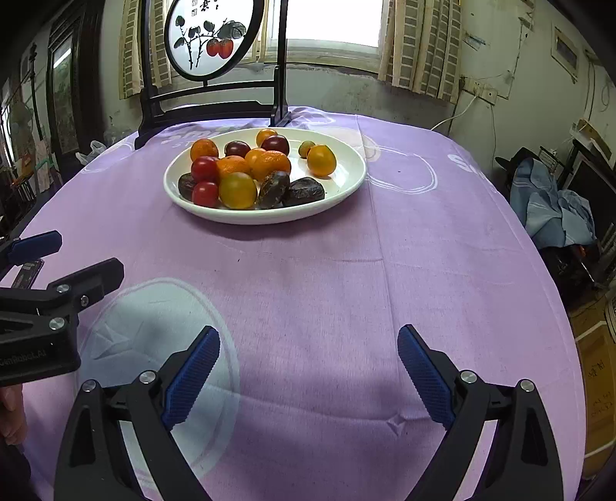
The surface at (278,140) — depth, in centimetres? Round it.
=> 29
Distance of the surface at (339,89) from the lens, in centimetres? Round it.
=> 83
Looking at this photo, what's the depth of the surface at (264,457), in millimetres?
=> 103
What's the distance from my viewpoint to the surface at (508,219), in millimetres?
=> 277
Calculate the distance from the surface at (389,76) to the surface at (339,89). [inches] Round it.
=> 10
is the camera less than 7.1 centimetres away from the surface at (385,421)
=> No
